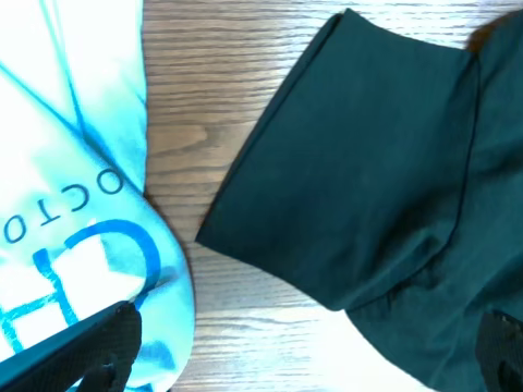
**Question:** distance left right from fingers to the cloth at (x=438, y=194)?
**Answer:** right: 3.0in

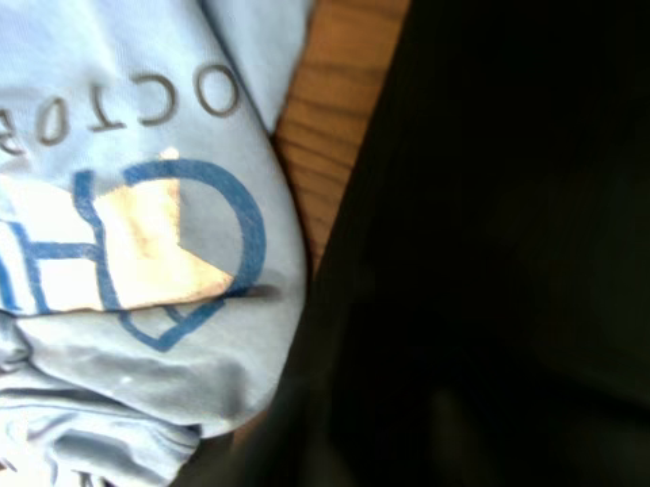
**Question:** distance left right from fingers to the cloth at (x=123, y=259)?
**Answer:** left: 3.3in

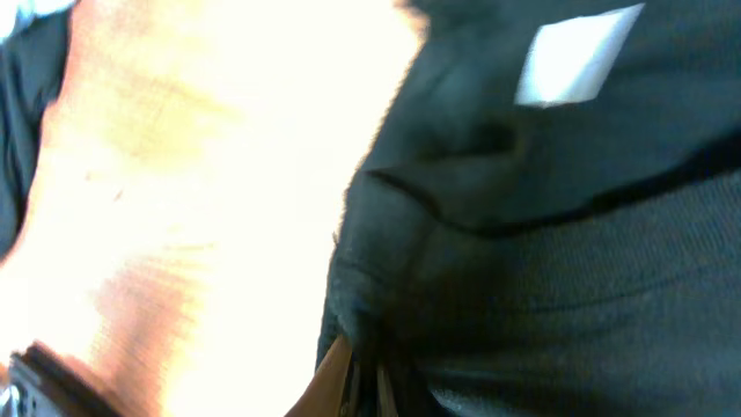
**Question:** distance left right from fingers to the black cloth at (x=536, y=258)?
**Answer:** right: 2.8in

